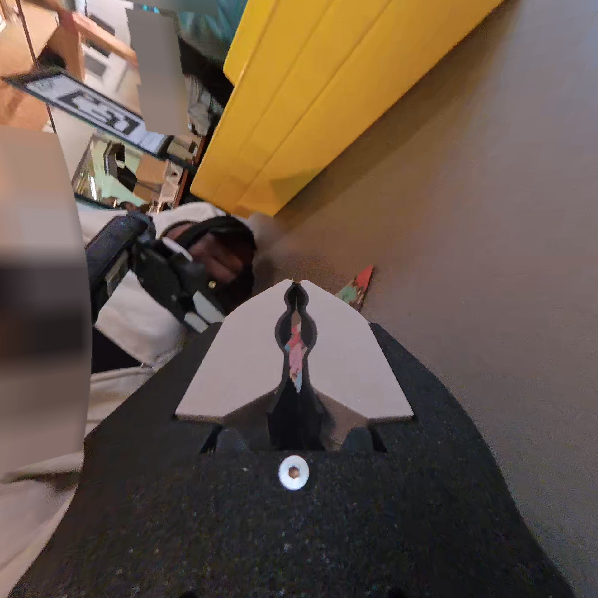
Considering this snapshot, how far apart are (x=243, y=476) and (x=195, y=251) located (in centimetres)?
20.6

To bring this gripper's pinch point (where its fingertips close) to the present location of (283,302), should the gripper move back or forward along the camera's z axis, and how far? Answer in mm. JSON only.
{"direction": "back", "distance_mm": 37}

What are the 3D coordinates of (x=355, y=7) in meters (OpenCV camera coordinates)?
(0.031, -0.159, 0.137)

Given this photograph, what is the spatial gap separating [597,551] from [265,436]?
16.3 cm

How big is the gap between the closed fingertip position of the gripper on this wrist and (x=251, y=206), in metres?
0.20

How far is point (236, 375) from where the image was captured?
75mm

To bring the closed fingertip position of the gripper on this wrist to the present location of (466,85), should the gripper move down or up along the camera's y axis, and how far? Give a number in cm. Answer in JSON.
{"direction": "up", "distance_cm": 11.4}

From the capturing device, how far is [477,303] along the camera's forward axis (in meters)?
0.11

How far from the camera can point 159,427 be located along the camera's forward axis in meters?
0.06

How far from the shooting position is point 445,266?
12.7 cm

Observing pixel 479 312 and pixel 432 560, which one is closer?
pixel 432 560

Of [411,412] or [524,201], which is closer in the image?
[411,412]

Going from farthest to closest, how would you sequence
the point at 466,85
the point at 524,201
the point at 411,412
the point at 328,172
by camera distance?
the point at 328,172
the point at 466,85
the point at 524,201
the point at 411,412

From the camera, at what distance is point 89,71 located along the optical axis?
14.886 feet

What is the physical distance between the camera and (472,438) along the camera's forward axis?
6.0 centimetres

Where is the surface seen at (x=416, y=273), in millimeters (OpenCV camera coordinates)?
(65, -14, 138)

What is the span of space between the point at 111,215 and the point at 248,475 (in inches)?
20.65

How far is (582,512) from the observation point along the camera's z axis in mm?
74

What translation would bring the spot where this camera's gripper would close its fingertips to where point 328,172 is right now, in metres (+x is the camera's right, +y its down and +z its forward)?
(0.030, -0.116, 0.101)

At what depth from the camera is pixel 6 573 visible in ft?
0.78

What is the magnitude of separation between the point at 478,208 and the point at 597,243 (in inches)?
1.79

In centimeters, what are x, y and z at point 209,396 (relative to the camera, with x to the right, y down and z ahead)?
(-2.4, 2.7, 6.9)

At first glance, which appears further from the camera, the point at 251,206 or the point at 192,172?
the point at 192,172

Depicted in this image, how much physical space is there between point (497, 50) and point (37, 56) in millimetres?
6949

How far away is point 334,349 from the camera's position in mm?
84

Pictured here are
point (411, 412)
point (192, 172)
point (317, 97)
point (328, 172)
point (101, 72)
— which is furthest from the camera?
point (101, 72)

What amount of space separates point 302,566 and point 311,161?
0.877ft
